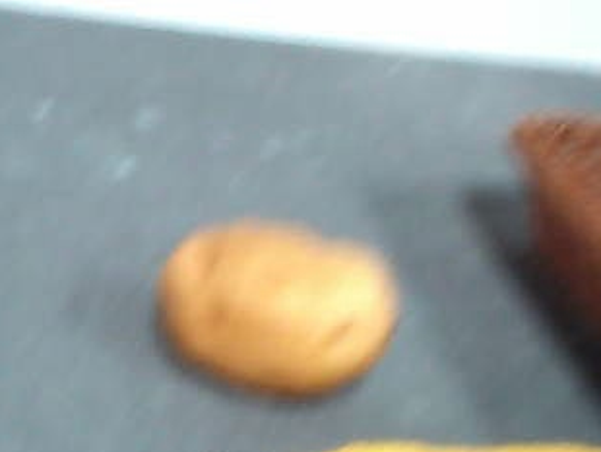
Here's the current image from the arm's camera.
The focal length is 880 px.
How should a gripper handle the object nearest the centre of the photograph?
It should close gently but firmly on opposite sides of the object's rounded body so that it does not roll or slip.
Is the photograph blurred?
Yes, the photograph is noticeably blurred.
How far away does the potato near (x=276, y=307) sit from the point where this was shot?
Judging by eye, the potato near (x=276, y=307) is 32.0cm from the camera.
What is the depth value of point (x=578, y=388)?
Judging by eye, point (x=578, y=388) is 40.5cm from the camera.
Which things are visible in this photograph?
A tan potato, a reddish-brown object, and the edge of a yellow object on a grey surface
How far into the scene is point (x=392, y=361), counting from the camera?
Measured from the camera, point (x=392, y=361) is 39.0cm away.
What depth does the camera see point (x=464, y=443) at?
The distance from the camera to point (x=464, y=443) is 35.2cm.
